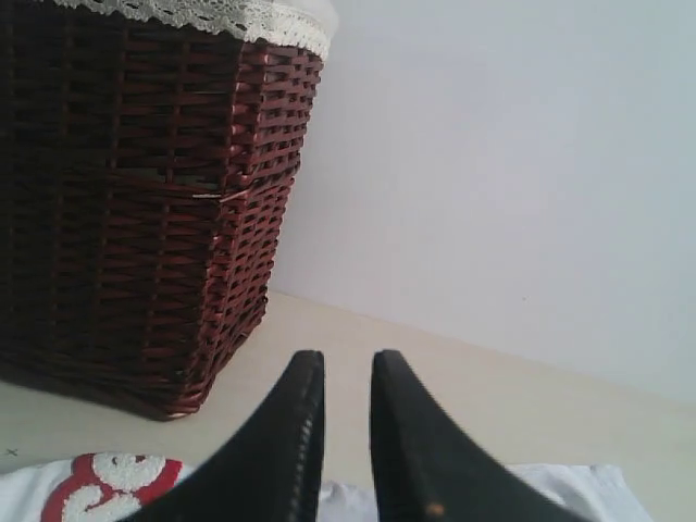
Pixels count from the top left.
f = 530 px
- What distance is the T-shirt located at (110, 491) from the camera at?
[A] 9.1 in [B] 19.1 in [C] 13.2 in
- C
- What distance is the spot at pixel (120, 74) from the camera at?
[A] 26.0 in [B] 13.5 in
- B
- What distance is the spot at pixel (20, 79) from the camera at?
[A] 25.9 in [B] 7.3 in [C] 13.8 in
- C
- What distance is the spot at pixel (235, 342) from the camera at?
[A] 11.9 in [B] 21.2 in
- B
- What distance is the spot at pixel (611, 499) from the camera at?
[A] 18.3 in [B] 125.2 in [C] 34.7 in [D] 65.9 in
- A
